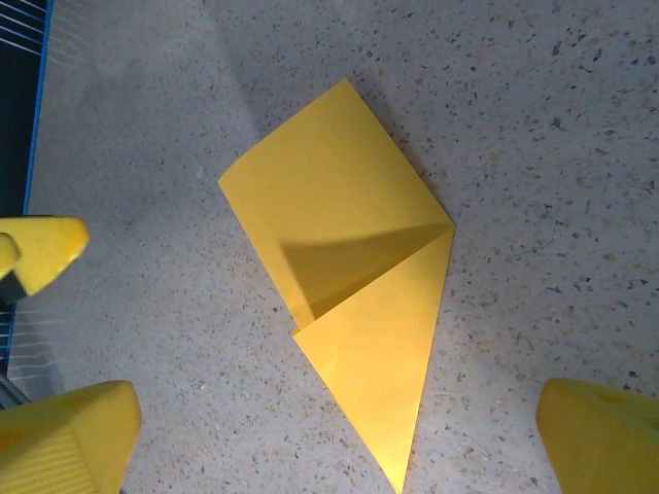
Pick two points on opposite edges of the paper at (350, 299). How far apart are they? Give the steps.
True span: about 9.1 cm
Endpoints: (294, 337), (453, 231)
Span in pixels = sqrt((453 - 294)^2 + (337 - 231)^2) = 191 px
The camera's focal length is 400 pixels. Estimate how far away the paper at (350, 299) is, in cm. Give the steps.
Distance from the camera = focal length * true span / span in pixels = 400 * 9.1 / 191 = 19.1 cm
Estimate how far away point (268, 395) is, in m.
0.26
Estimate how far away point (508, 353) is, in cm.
16.9
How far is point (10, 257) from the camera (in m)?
0.19
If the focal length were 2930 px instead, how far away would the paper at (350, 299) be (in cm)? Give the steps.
Distance from the camera = focal length * true span / span in pixels = 2930 * 9.1 / 191 = 139.6 cm
